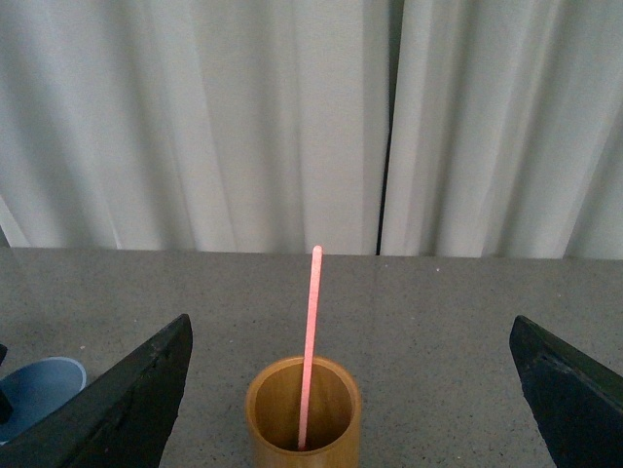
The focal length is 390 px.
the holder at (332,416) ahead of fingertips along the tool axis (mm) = 116
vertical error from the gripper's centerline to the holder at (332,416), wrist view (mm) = down 202
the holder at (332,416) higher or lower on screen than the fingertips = lower
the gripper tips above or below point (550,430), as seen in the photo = above
